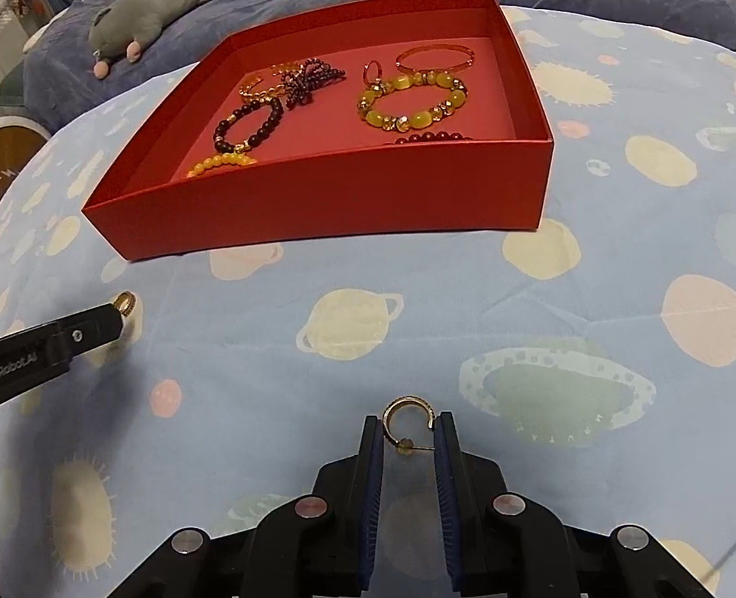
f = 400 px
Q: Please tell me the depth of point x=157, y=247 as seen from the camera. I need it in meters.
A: 0.210
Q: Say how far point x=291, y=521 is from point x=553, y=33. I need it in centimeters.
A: 39.9
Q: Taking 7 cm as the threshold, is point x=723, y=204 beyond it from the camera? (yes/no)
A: yes
